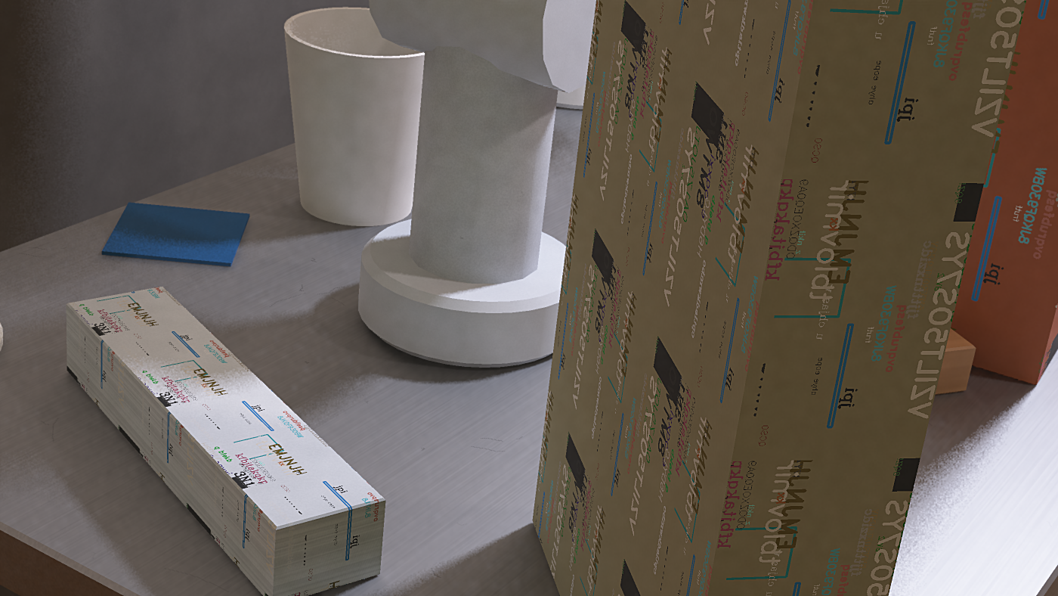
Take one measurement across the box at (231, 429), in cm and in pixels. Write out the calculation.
Actual span ≈ 5.6 cm
Edges: (173, 491), (270, 389)
Span in the image = √((270 − 173)² + (491 − 389)²) = 141 px
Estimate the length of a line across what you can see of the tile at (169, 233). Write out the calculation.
Actual span ≈ 6.7 cm
Edges: (114, 228), (240, 240)
Span in the image = √((240 − 114)² + (240 − 228)²) = 127 px
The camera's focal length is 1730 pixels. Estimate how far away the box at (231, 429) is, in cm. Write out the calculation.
Depth = focal length × actual span ÷ span in the image = 1730 × 5.6 ÷ 141 = 68.7 cm
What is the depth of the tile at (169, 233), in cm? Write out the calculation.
Depth = focal length × actual span ÷ span in the image = 1730 × 6.7 ÷ 127 = 91.3 cm
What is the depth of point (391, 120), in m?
0.931
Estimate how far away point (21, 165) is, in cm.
132.6
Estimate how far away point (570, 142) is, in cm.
112.0
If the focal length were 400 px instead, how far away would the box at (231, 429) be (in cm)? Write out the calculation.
Depth = focal length × actual span ÷ span in the image = 400 × 5.6 ÷ 141 = 15.9 cm
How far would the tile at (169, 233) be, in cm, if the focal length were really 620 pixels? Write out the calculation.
Depth = focal length × actual span ÷ span in the image = 620 × 6.7 ÷ 127 = 32.7 cm
